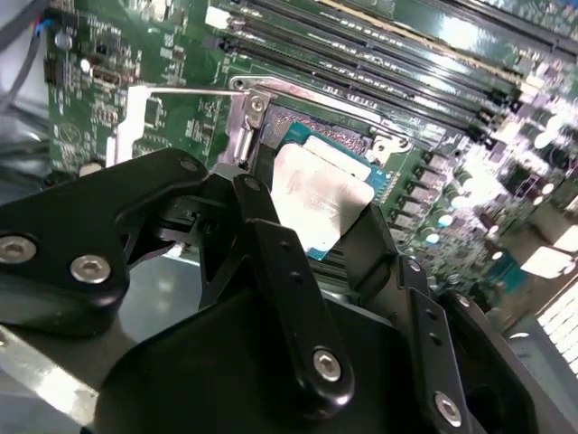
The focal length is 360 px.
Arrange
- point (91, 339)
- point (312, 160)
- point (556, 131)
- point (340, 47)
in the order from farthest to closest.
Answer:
point (556, 131) > point (340, 47) > point (312, 160) > point (91, 339)

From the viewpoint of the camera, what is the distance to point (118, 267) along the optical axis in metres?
0.067

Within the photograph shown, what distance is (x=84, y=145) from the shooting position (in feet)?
0.677

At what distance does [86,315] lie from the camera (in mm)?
60

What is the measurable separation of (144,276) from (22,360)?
0.554ft

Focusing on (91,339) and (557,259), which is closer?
(91,339)

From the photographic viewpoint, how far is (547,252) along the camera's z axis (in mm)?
200

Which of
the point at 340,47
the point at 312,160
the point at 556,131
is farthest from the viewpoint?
the point at 556,131

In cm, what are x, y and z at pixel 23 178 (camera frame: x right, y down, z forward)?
(-17.8, -2.4, 23.8)

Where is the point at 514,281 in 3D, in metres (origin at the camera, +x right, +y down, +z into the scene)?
(0.151, 0.045, 0.237)

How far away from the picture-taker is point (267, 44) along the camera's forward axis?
0.171 meters

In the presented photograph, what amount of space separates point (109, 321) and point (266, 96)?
0.143 m

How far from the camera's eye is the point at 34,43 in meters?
0.151

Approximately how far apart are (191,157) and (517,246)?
203mm

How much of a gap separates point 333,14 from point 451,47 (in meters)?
0.059

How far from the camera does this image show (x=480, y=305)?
24.4 centimetres

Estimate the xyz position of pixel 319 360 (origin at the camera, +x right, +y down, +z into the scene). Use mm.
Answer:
(6, 26, 64)

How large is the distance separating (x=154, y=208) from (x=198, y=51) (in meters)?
0.114

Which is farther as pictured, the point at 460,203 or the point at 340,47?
the point at 460,203

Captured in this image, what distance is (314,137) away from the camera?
140 mm

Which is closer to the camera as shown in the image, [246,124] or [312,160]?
[312,160]

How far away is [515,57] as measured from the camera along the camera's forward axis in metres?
0.172

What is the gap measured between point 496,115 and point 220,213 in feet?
0.495
